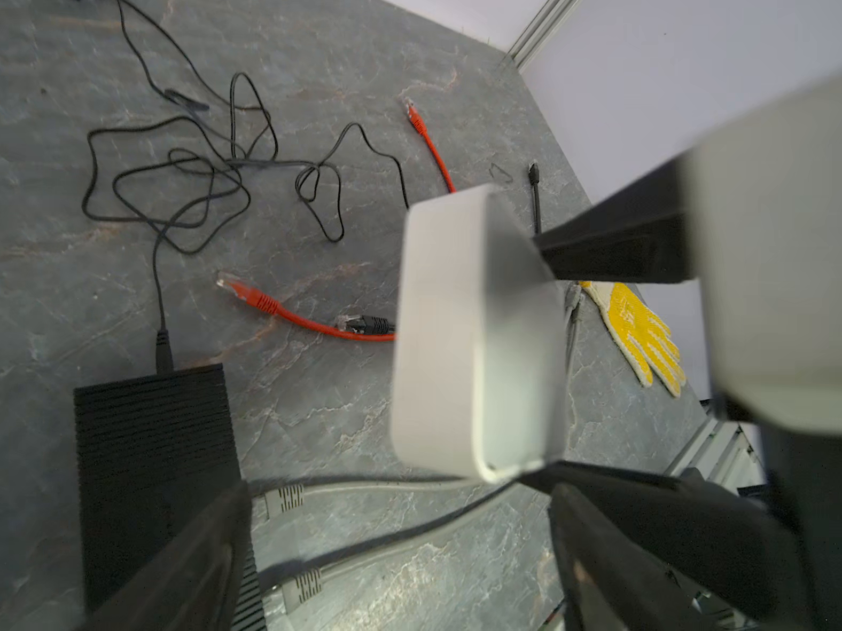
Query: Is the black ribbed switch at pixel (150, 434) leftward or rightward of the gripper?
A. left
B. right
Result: A
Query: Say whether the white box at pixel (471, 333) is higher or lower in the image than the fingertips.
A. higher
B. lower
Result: A
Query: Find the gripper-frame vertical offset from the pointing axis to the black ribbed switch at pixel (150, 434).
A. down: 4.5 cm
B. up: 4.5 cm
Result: A
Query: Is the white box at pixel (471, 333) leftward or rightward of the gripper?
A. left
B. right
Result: B
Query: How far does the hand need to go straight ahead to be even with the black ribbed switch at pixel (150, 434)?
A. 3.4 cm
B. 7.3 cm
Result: B
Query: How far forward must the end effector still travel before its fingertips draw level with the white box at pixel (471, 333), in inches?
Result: 0.3 in
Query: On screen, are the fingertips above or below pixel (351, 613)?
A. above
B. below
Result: A
